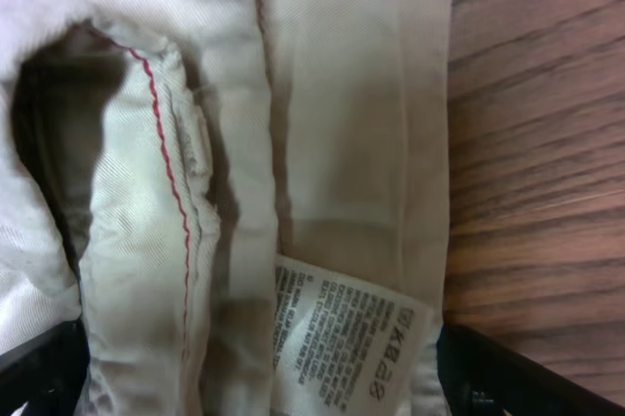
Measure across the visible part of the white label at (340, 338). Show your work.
True span: about 3.3 cm
Opposite edges: (273, 335), (420, 342)
Span in pixels = sqrt((420 - 273)^2 + (342 - 335)^2) = 147 px
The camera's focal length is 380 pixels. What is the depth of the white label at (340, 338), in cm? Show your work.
Depth = focal length * true span / span in pixels = 380 * 3.3 / 147 = 8.5 cm
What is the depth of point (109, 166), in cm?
8.6
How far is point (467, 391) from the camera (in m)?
0.083
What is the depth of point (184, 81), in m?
0.081
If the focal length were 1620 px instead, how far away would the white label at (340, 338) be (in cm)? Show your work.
Depth = focal length * true span / span in pixels = 1620 * 3.3 / 147 = 36.4 cm
